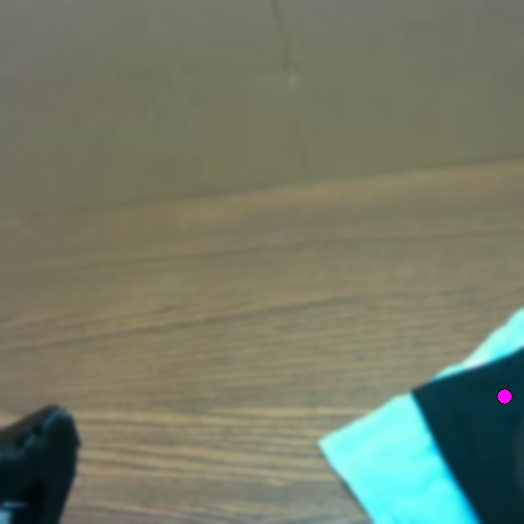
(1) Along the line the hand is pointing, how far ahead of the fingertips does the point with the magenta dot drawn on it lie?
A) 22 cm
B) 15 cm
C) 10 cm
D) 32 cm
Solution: B
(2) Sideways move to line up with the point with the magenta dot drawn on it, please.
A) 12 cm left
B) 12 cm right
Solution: B
